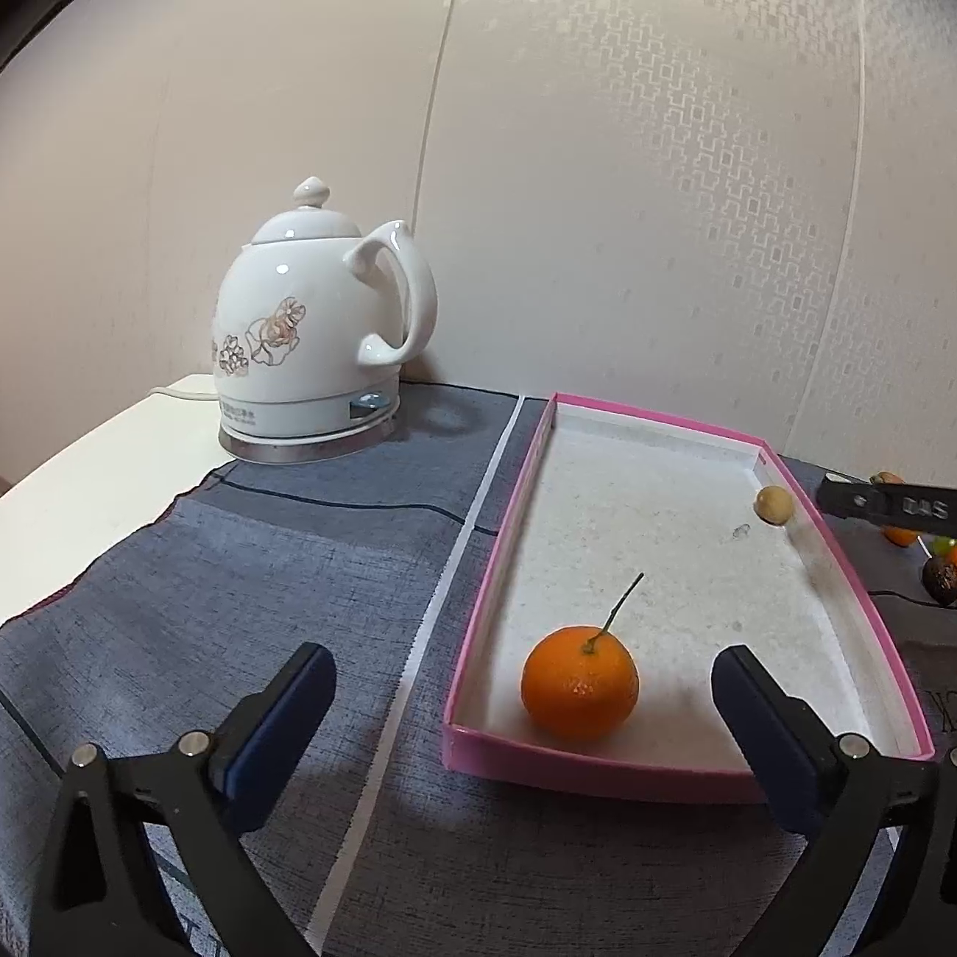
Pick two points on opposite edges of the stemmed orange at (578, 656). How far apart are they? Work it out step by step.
Real span: about 3.4 cm
Endpoints: (529, 655), (632, 659)
Span in pixels = sqrt((632 - 529)^2 + (659 - 655)^2) = 103 px
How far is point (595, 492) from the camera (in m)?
0.287
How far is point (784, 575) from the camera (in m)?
0.238
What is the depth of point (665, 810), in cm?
12.1
